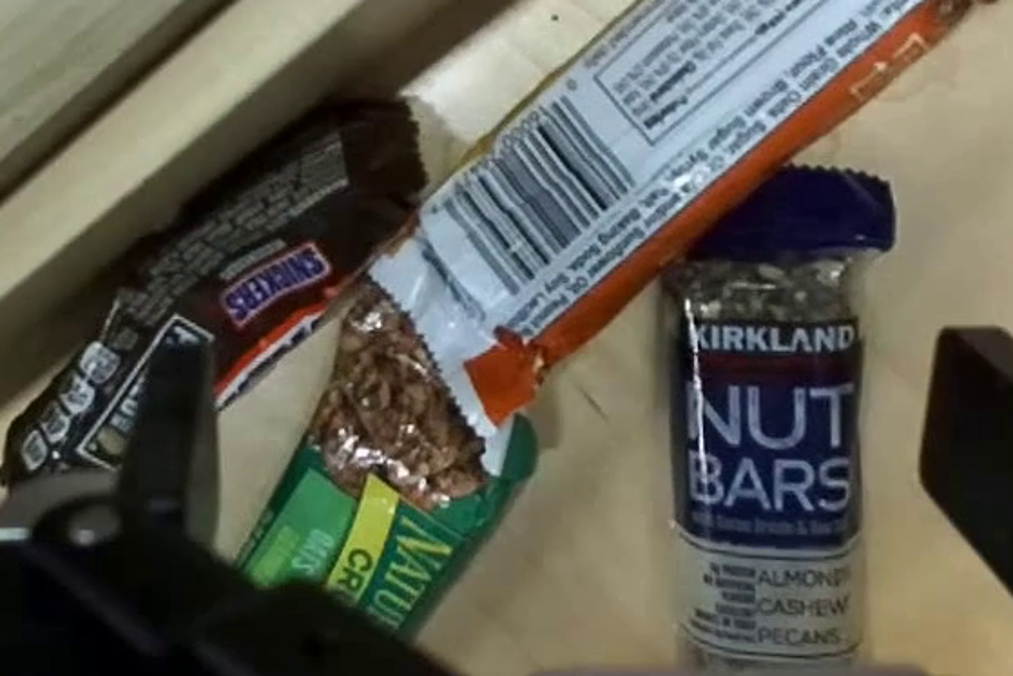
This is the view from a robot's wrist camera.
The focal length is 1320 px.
**what depth is the barcode at 549,182 at
Answer in m.**
Close to 0.241m.

**Give your best guess for how wide the barcode at 549,182 is. Answer in m.**
0.031m or so.

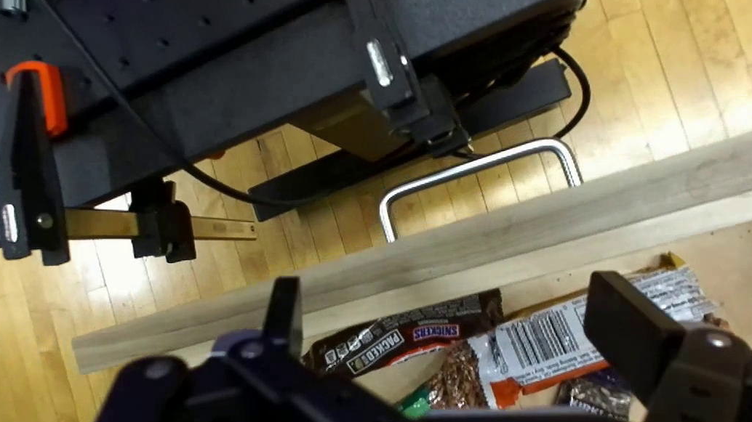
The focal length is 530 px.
**what depth is the barcode at
Answer in m.**
Close to 0.293m.

